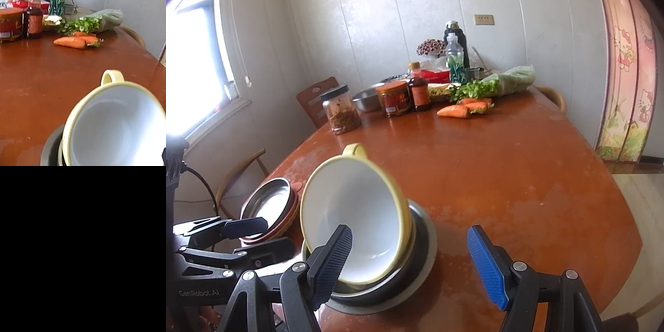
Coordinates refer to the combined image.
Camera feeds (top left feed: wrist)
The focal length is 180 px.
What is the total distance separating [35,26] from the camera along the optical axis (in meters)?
0.524

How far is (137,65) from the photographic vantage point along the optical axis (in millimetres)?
541

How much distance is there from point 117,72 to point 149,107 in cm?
4.8

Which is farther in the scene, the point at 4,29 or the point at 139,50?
the point at 139,50

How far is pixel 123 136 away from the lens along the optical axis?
0.187 meters

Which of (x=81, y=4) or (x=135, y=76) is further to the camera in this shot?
(x=81, y=4)

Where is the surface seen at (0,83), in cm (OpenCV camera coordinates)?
(-16.1, -0.5, 32.9)

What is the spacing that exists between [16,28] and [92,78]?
27.7 centimetres

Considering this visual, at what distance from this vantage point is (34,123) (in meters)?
0.262

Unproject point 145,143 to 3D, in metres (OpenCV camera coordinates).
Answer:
(0.070, 0.062, 0.180)

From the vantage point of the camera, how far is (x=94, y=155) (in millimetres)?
172

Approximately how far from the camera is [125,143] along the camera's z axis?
186mm

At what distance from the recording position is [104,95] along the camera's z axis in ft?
0.520

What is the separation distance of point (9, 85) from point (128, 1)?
1.358m

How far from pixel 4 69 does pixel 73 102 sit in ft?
0.578

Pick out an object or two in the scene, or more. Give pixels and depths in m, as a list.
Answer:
- table [20, 97]: 0.307 m
- yellow-rimmed bowl [118, 143]: 0.185 m

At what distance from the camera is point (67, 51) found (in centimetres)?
50.2

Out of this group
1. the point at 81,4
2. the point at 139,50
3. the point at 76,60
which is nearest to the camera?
the point at 76,60
